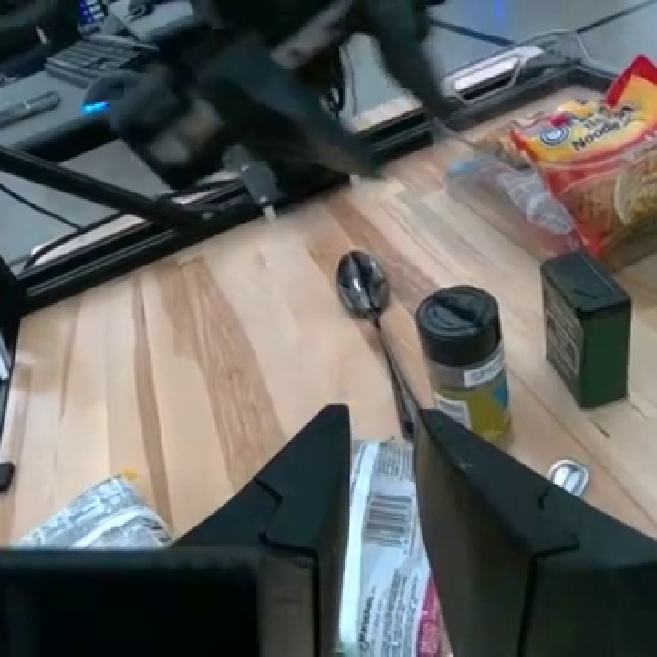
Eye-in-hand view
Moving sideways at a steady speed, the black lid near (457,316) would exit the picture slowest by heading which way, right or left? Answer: Left
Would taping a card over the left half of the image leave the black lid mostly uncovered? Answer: Yes
